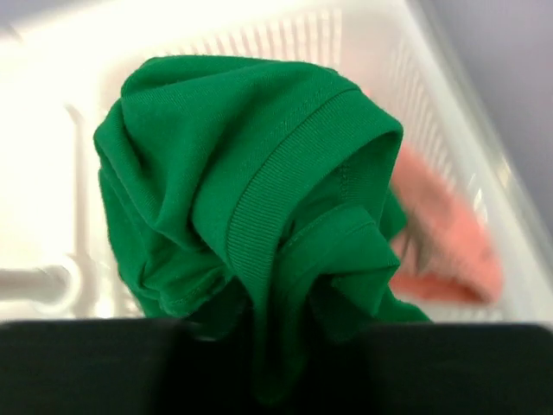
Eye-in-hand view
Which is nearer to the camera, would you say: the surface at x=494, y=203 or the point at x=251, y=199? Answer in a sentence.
The point at x=251, y=199 is the nearer one.
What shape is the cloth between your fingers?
It is an irregular, crumpled bunch with loose folds.
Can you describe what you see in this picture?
A crumpled green piece of fabric with a ribbed band is held up by dark gripper fingers above a blurry white plastic basket that has something salmon-pink in it.
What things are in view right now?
I can see green fabric, a salmon-pink item, a white plastic basket and dark gripper fingers.
